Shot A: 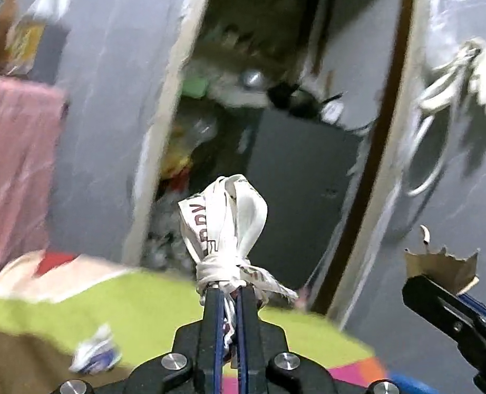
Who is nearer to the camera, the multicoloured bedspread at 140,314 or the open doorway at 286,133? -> the multicoloured bedspread
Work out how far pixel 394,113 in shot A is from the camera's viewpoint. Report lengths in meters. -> ~0.939m
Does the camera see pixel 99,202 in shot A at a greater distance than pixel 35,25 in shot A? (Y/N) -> Y
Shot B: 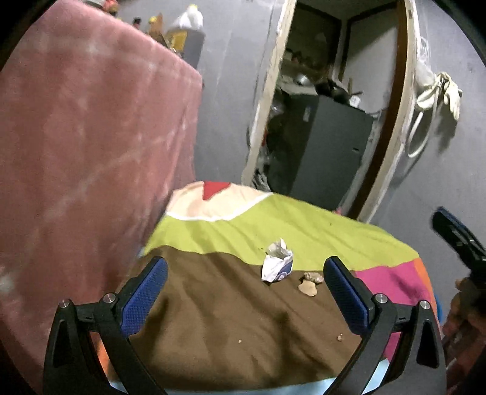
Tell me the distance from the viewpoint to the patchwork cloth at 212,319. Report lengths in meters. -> ~0.132m
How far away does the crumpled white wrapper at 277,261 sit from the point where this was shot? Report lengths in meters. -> ~0.191m
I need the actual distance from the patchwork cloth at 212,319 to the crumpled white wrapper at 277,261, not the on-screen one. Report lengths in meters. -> ~0.092m
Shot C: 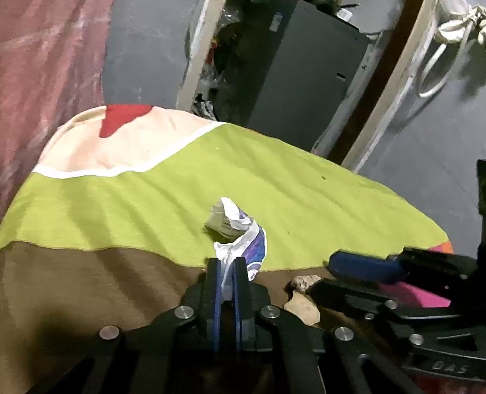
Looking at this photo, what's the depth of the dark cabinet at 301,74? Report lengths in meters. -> ~0.946m
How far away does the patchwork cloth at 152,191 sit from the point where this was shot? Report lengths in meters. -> ~0.152m
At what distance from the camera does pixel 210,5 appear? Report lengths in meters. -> ~0.411m
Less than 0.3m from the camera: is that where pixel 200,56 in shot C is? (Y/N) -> N
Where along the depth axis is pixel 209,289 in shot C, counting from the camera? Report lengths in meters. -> ~0.090m
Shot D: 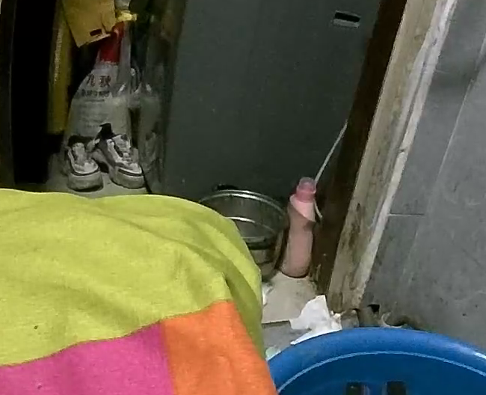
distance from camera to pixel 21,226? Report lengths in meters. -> ~0.211m
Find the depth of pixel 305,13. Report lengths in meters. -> ~1.001m
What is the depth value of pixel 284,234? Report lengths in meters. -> ~1.047m
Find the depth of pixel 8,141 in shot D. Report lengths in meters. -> ~0.740m
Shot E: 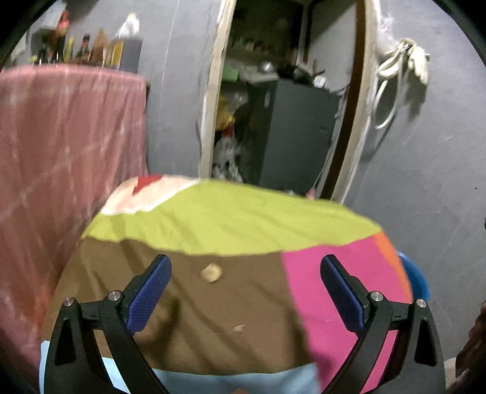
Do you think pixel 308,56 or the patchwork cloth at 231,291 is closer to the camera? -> the patchwork cloth at 231,291
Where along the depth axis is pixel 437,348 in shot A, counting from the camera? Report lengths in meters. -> ~0.724m
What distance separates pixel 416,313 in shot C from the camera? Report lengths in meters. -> ~0.083m
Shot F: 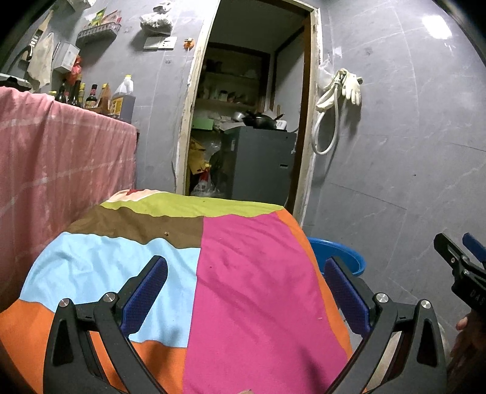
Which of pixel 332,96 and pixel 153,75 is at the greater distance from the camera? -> pixel 332,96
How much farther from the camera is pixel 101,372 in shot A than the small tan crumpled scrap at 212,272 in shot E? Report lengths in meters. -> 0.057m
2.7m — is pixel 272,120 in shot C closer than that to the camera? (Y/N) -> Y
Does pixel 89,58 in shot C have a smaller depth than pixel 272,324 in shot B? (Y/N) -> N
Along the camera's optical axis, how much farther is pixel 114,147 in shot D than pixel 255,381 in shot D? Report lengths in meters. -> ~1.294m
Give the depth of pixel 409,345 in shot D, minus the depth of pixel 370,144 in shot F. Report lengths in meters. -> -0.384m
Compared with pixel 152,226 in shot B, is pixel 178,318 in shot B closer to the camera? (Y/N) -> Y
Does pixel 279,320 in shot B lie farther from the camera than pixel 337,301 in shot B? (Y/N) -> Y
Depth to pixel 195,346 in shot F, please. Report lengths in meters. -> ~0.109m
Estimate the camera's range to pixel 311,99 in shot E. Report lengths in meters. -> ~0.948m
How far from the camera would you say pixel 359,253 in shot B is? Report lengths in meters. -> ~0.251m
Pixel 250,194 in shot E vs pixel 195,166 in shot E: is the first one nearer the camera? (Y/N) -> Y
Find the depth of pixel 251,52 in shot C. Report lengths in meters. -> ~1.022m
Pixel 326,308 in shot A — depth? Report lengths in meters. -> ~1.069m
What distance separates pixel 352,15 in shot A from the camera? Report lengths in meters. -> ~1.550m
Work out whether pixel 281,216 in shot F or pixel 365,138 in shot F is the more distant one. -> pixel 365,138 in shot F
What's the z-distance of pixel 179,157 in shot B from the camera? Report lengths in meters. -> ~0.379m
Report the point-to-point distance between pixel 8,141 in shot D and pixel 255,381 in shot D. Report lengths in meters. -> ~0.763m
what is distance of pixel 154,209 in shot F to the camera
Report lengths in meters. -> ~0.400m
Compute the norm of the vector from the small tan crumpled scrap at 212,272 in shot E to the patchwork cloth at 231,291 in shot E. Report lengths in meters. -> ~0.029m
